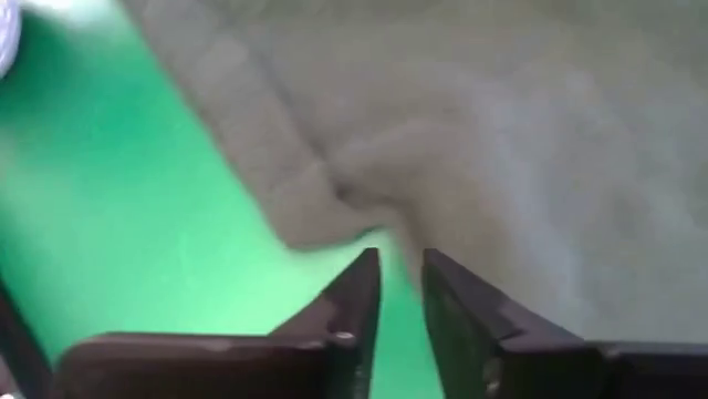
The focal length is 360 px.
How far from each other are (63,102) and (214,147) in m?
0.095

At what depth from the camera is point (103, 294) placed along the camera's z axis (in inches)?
6.79

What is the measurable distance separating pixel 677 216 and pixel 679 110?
4.2 centimetres

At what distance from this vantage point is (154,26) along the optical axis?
19.5 cm

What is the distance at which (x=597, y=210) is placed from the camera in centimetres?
14.4

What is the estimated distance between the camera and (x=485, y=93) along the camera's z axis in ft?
0.520

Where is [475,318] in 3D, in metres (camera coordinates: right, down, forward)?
(0.021, 0.020, 0.063)

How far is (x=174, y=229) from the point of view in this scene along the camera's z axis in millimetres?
173

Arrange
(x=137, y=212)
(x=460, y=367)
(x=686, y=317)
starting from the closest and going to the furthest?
(x=460, y=367)
(x=686, y=317)
(x=137, y=212)

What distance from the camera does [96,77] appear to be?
0.194 metres

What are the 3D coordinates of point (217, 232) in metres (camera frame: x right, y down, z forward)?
(-0.066, 0.014, 0.170)

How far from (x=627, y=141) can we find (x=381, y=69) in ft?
0.354

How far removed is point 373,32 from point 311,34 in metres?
0.031

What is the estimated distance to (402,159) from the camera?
0.161 m

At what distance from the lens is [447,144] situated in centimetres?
15.9

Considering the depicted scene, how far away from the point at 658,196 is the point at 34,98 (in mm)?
307

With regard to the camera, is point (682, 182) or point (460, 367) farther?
point (682, 182)

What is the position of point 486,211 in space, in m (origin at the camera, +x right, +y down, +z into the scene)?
(0.055, 0.003, 0.152)

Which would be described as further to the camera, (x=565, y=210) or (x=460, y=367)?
(x=565, y=210)

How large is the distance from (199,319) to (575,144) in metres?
0.182

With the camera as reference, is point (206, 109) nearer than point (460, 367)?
No

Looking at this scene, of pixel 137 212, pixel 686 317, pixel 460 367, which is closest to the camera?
pixel 460 367

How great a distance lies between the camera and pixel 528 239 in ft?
0.490
